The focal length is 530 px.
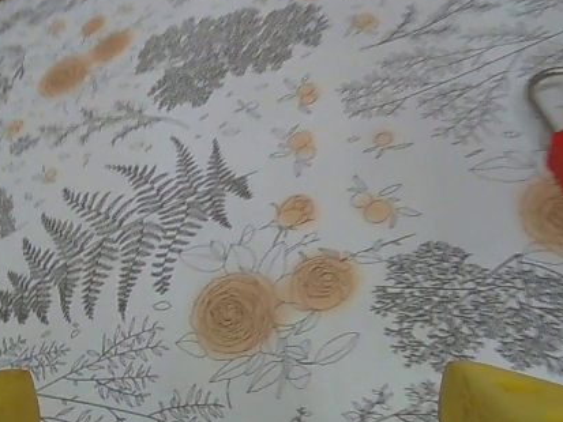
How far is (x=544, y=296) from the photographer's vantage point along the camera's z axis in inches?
8.38

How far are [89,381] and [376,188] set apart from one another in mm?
161

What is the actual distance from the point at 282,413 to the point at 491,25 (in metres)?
0.228

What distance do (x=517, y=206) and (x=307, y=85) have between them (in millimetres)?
130

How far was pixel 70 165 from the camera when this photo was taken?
0.317 metres

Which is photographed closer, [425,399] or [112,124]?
[425,399]

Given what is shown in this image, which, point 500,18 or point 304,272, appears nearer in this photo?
point 304,272

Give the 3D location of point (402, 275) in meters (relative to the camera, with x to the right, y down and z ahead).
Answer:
(0.050, 0.027, 0.230)

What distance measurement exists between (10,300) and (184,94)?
15.8 centimetres

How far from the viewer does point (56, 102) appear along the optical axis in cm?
35.6

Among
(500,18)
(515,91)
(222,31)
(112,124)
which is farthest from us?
(222,31)

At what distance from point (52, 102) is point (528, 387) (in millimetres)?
353

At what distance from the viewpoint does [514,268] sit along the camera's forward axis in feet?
0.726

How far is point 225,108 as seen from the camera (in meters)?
0.311

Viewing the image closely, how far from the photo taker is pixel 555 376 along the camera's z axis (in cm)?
19.7

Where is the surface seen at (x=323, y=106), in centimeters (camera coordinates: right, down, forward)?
(2.2, -5.7, 29.3)

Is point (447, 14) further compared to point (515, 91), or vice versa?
point (447, 14)

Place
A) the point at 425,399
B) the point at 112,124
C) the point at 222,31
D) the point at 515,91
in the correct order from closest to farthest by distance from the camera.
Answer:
the point at 425,399, the point at 515,91, the point at 112,124, the point at 222,31

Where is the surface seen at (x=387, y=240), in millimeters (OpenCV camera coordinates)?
(46, 13, 240)

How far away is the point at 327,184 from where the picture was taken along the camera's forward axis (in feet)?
0.866

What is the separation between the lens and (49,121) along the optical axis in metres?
0.346

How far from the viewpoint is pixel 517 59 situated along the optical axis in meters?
0.279

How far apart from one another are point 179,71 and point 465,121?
0.586 feet
